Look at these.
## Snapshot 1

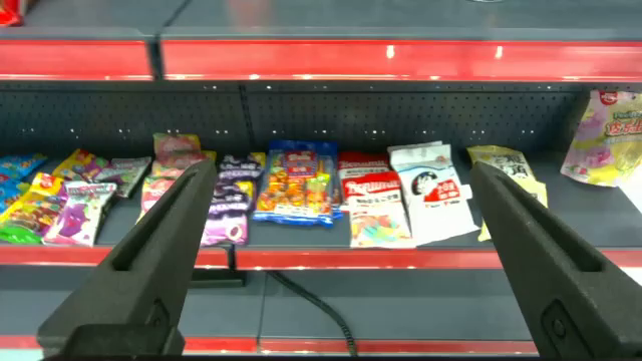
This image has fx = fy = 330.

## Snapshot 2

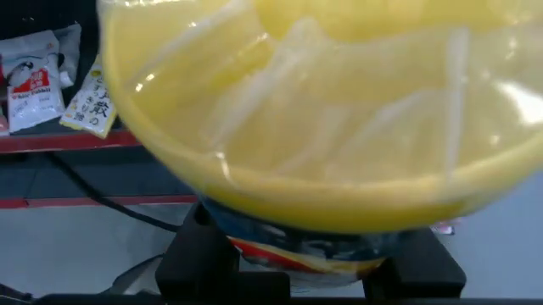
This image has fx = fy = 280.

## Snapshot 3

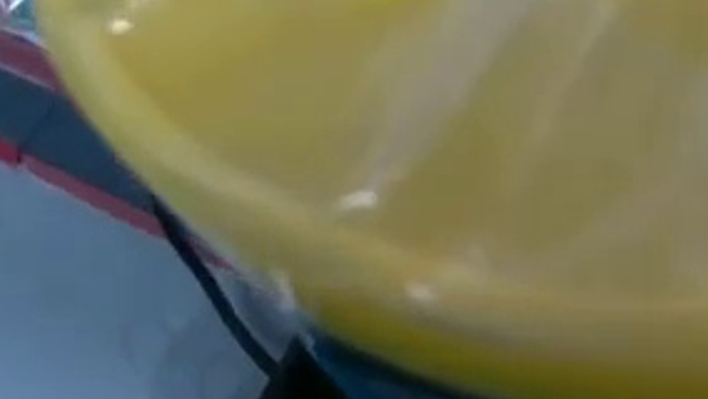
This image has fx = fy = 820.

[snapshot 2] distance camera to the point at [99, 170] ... 1.01 m
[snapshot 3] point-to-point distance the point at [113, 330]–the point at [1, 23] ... 0.56 m
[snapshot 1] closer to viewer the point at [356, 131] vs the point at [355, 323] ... the point at [356, 131]
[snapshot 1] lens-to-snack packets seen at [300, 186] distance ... 0.70 m
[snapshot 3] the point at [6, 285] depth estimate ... 1.34 m
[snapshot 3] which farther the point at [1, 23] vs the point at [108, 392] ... the point at [108, 392]
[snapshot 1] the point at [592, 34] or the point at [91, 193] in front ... the point at [592, 34]
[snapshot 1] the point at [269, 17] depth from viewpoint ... 0.37 m
